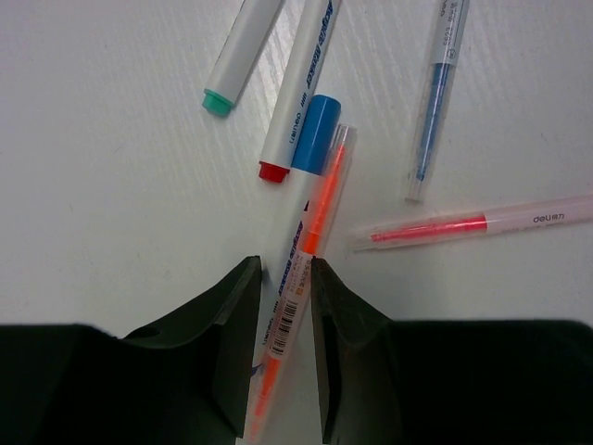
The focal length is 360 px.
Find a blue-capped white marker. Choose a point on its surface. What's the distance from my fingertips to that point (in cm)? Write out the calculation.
Where the fingertips would meet: at (283, 268), depth ≈ 14.9 cm
Blue-capped white marker: at (315, 133), depth ≈ 14.3 cm
Forward = object depth - fingertip depth = 14.3 - 14.9 = -0.6 cm
Right of the fingertips ≈ 1.3 cm
Down from the fingertips ≈ -5.4 cm
Straight-line distance = sqrt(forward^2 + right^2 + down^2) = sqrt((-0.6)^2 + 1.3^2 + (-5.4)^2) = 5.6 cm
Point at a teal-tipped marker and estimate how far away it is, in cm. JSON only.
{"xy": [244, 51], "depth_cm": 14.4}
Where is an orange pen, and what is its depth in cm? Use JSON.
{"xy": [318, 222], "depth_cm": 15.1}
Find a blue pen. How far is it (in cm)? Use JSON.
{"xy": [435, 102], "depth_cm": 14.3}
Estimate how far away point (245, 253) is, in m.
0.16
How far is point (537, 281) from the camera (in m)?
0.15
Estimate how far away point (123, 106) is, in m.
0.15
